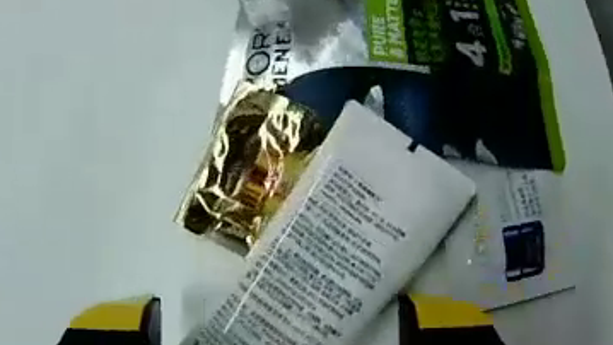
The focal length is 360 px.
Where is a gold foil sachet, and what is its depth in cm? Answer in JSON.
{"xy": [265, 135], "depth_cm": 14.2}
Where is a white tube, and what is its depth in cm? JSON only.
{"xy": [373, 205], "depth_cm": 11.9}
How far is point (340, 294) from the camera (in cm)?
10.7
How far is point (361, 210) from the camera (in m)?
0.118
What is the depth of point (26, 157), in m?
0.169
